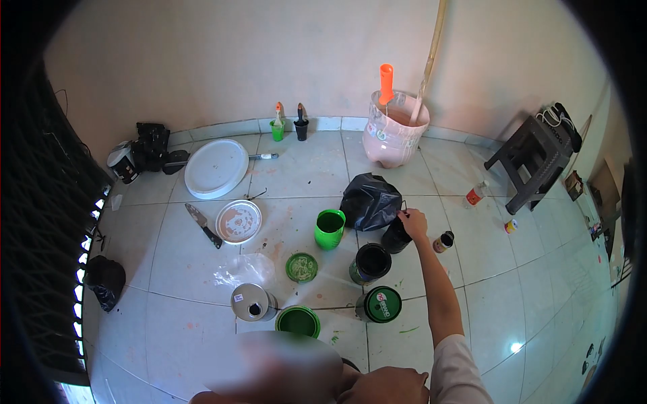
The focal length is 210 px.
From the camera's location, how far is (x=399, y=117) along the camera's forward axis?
79.9cm

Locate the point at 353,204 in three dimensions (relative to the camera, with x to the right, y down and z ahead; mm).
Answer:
(108, -16, 692)

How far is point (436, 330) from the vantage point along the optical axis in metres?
0.286

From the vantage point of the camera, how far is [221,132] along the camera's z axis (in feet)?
3.060

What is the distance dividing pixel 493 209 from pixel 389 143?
65.0 centimetres

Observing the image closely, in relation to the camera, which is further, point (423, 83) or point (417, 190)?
point (417, 190)

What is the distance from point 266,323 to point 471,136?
1367 millimetres

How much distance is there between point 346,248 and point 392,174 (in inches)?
15.79

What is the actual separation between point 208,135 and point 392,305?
1102 millimetres

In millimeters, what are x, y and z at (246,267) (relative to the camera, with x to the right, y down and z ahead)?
(-228, 179, 590)

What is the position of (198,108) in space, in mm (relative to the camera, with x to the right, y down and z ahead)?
(-616, -506, 819)

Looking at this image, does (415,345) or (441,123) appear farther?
(441,123)

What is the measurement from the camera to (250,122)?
90.7cm

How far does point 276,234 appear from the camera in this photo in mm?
689

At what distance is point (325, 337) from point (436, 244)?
1.615 ft

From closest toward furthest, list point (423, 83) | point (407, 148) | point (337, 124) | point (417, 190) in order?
point (423, 83) < point (407, 148) < point (417, 190) < point (337, 124)

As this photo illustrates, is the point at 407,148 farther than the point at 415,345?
Yes

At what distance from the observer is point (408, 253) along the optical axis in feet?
2.254

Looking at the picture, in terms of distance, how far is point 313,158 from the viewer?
0.881 metres

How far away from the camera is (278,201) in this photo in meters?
0.759

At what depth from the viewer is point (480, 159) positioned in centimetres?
93.7

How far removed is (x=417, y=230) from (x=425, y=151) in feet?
2.050

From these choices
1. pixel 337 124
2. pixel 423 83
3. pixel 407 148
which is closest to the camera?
pixel 423 83
